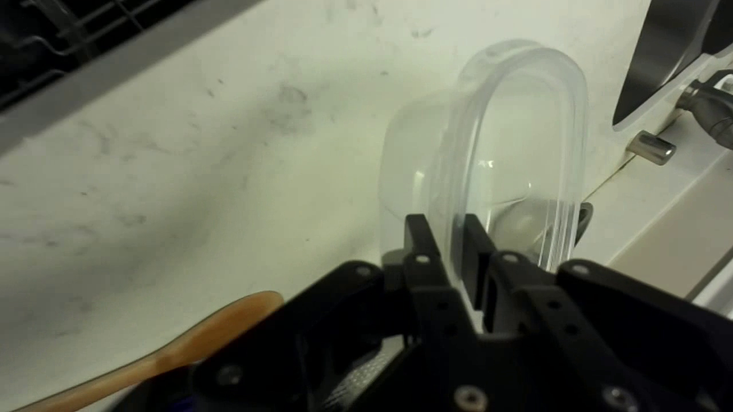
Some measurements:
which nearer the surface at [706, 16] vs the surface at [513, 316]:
the surface at [513, 316]
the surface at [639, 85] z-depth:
69.6 cm
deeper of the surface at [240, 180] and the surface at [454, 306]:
the surface at [240, 180]
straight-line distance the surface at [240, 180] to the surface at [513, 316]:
22.0 cm
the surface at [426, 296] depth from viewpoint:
10.2 cm
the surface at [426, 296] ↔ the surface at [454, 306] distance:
0.8 cm
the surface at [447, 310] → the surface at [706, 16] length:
86.6 cm
